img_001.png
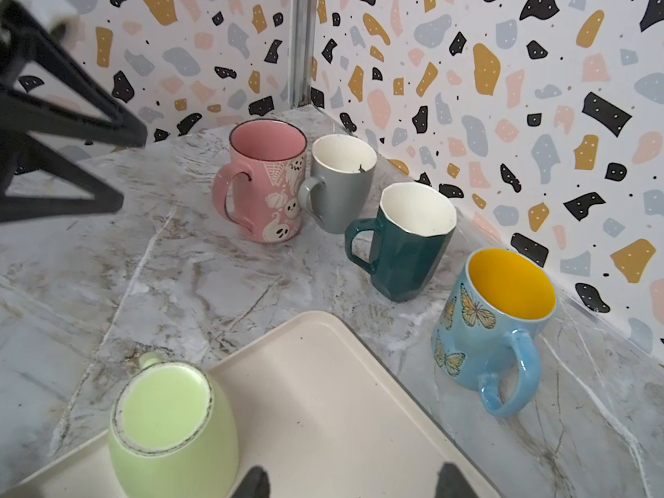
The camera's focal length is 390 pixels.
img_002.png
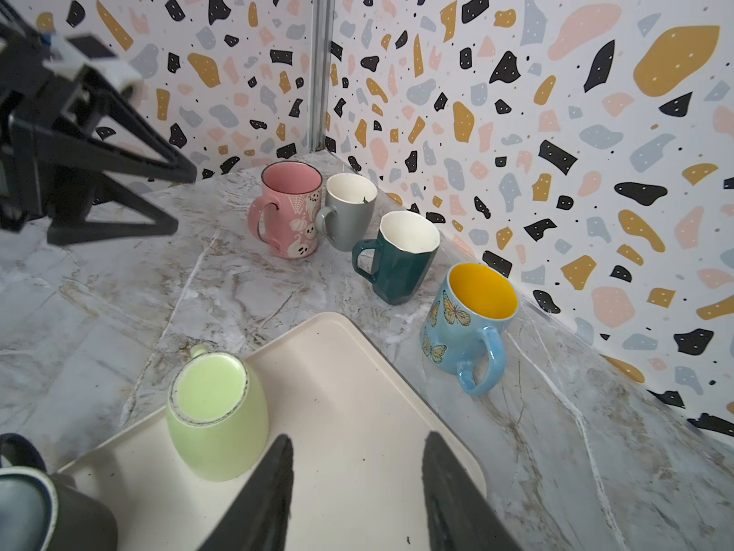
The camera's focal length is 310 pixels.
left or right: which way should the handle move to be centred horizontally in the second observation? Left
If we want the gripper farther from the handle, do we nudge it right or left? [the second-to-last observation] Left
